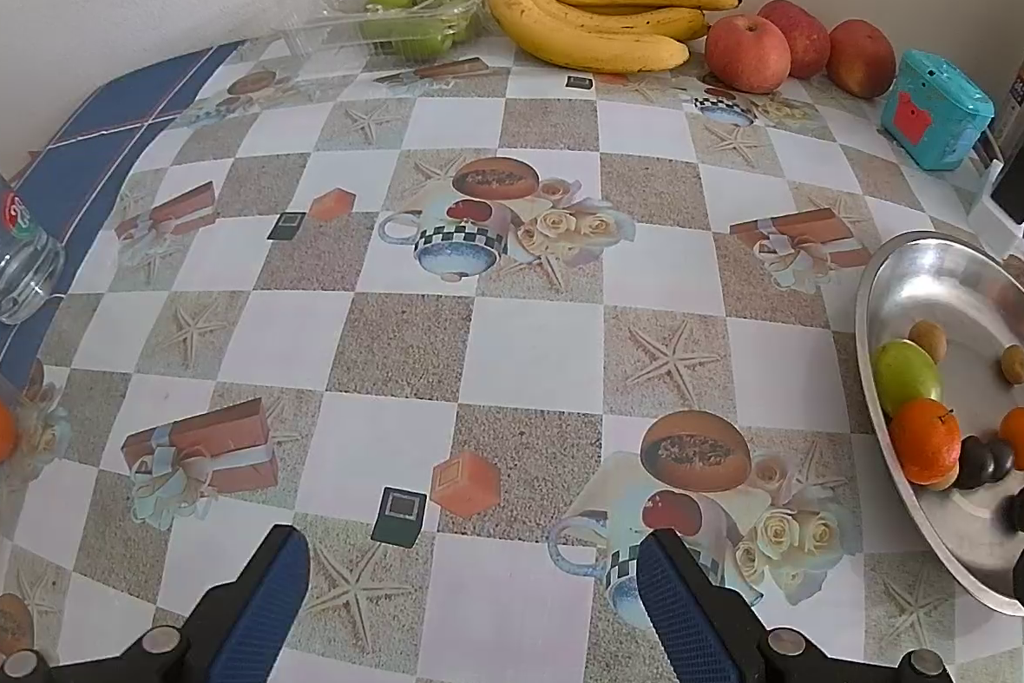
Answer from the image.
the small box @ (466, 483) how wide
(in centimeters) 3.1
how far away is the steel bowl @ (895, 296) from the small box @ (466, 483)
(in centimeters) 27.4
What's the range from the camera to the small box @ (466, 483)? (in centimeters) 23.0
